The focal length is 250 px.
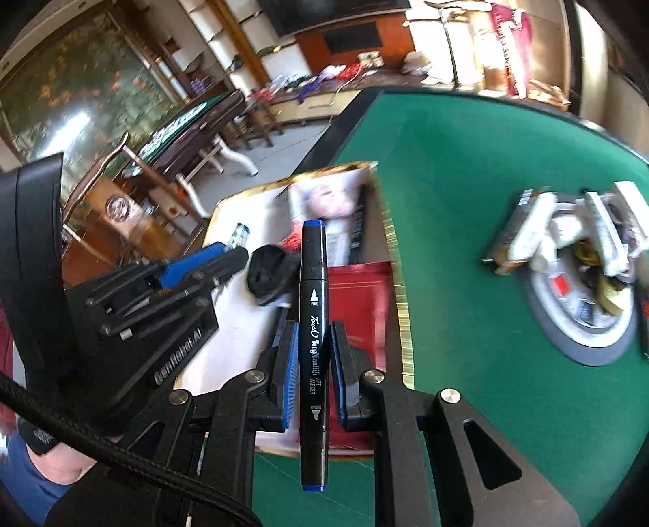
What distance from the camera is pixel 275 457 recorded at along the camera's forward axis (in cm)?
19.4

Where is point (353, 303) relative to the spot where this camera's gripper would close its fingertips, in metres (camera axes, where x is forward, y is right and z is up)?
(0.094, 0.035, 0.005)

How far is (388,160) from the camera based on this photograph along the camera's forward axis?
33.8cm

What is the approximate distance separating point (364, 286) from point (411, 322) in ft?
0.18

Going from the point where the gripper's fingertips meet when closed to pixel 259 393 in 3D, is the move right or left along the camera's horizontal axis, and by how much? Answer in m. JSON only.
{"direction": "left", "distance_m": 0.018}

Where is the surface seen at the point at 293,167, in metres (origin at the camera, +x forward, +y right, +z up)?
(1.693, -0.145, 0.729)

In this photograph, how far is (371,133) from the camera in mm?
393

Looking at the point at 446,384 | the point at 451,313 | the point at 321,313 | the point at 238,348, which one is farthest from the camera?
the point at 238,348

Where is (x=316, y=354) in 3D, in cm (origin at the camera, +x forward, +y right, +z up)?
(10.7, 0.2, -3.8)

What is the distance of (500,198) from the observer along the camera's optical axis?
237 millimetres

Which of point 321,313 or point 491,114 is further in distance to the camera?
point 491,114

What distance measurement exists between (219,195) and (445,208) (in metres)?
1.96

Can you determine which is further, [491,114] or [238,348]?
[491,114]

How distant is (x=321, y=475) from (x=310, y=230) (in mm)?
125

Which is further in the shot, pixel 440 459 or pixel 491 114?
pixel 491 114

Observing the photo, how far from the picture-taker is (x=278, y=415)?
0.211ft

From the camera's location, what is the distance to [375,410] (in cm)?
6.6

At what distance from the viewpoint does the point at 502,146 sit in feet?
0.89

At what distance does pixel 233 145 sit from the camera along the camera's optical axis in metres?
2.21

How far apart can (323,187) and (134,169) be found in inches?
65.22

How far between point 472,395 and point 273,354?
179mm

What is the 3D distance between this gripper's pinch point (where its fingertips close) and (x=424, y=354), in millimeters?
123

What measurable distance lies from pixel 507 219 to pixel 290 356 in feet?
0.93

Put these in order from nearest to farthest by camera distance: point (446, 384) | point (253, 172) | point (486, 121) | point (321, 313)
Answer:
1. point (321, 313)
2. point (446, 384)
3. point (486, 121)
4. point (253, 172)

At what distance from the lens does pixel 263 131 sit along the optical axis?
1897mm

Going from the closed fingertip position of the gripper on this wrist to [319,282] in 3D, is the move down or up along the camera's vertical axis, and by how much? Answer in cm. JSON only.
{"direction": "up", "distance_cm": 3.0}

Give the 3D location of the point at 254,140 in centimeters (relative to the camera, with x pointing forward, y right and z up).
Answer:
(222.0, -59.0, 128.6)
